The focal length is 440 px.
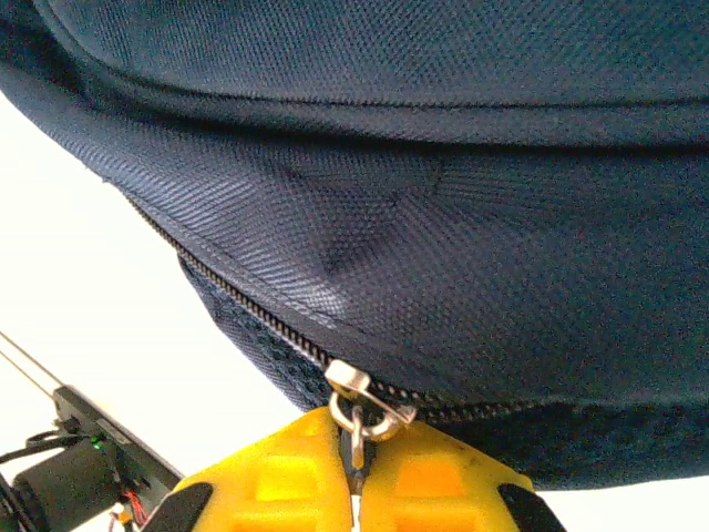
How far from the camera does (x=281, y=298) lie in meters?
0.086

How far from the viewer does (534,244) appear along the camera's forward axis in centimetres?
7.5

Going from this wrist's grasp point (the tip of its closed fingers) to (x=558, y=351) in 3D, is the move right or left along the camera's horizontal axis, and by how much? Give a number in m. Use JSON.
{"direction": "right", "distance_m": 0.034}

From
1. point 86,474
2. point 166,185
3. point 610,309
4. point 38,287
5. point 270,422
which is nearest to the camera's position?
point 610,309

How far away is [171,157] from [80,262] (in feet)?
0.972

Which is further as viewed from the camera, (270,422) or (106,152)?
(270,422)

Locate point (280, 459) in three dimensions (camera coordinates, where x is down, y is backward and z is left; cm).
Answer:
(3.1, -7.1, 1.2)

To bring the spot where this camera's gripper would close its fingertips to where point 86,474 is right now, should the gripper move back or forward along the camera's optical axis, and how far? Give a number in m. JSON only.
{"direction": "forward", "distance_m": 0.241}

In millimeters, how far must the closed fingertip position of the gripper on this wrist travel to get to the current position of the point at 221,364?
183

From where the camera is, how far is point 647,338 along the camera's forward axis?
7.4 centimetres

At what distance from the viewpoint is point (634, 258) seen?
2.87 inches

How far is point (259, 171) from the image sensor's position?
9.0 centimetres

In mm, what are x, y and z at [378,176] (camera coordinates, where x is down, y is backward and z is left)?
(-19, -88, -5)

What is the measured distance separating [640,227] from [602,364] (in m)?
0.024

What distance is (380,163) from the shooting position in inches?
3.50

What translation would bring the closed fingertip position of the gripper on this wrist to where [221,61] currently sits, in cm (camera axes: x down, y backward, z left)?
(-8.1, -0.1, 3.0)

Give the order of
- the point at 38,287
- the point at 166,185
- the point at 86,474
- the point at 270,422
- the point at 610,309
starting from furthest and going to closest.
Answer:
the point at 38,287 > the point at 86,474 > the point at 270,422 > the point at 166,185 > the point at 610,309

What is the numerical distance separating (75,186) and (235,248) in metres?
0.291

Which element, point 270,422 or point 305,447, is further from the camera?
point 270,422

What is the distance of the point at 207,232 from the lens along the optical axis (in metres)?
0.092

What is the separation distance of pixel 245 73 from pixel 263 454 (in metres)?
0.075

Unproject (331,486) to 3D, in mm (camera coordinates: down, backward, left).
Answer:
(31, -63, 3)

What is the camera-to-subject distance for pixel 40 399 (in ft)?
1.519

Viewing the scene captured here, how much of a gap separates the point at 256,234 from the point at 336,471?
4.7 cm

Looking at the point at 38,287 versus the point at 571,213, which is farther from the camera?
the point at 38,287

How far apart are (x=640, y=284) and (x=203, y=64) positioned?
0.320 feet

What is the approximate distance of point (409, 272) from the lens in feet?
0.253
